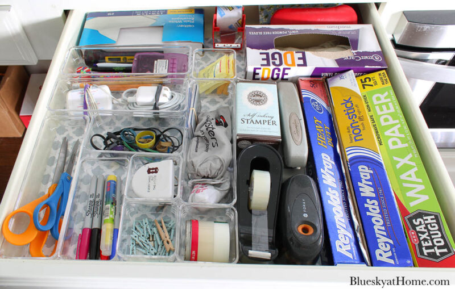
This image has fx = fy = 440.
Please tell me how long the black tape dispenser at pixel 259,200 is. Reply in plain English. I'd put the black tape dispenser at pixel 259,200 at 17.1 centimetres.
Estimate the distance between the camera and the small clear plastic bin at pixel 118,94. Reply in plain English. Somewhere near 79.8 centimetres.
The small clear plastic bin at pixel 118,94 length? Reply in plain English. Somewhere around 23.8 centimetres.
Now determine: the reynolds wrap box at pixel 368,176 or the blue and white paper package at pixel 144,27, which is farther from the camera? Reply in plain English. The blue and white paper package, I'd say.
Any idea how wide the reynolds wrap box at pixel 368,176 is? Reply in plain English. Best guess: 5.6 centimetres.
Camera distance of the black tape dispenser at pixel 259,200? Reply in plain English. Approximately 63.1 centimetres.
